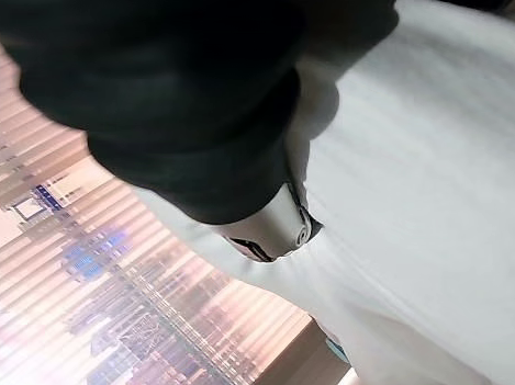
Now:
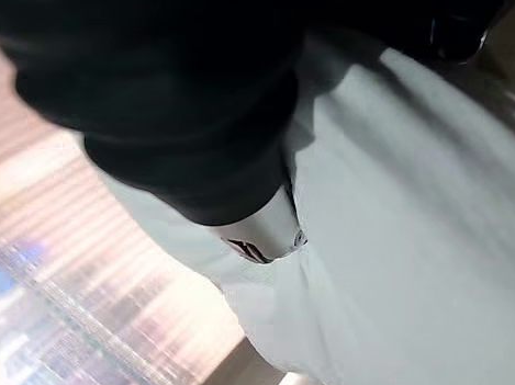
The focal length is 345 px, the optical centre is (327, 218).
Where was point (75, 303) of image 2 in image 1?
[153, 289]
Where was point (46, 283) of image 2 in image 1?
[128, 269]
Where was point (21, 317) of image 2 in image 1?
[105, 300]
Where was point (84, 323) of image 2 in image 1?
[160, 308]
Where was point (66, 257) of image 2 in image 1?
[146, 245]
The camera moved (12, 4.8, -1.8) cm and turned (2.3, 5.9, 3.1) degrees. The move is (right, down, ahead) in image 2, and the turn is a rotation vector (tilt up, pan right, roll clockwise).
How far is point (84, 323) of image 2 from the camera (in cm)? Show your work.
In image 1: (160, 308)
Lens distortion: small
Without the rotation = (160, 308) rotated by (-2.3, -5.9, -3.1) degrees = (117, 339)
Disparity in x = 117 - 84 = 33 px
Pixels from centre = 117 - 327 = -210 px
Depth = (focal length · move right - pixels from centre · move ahead) / disparity = (345 · 12 - (-210) · (-1.8)) / 33 = (4140 - 378) / 33 = 3762 / 33 = 114.0 cm
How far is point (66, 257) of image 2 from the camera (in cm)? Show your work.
In image 1: (146, 245)
Lens distortion: small
Without the rotation = (146, 245) rotated by (-2.3, -5.9, -3.1) degrees = (99, 273)
Disparity in x = 99 - 66 = 33 px
Pixels from centre = 99 - 327 = -228 px
Depth = (focal length · move right - pixels from centre · move ahead) / disparity = (345 · 12 - (-228) · (-1.8)) / 33 = (4140 - 410.4) / 33 = 3729.6 / 33 = 113.0 cm
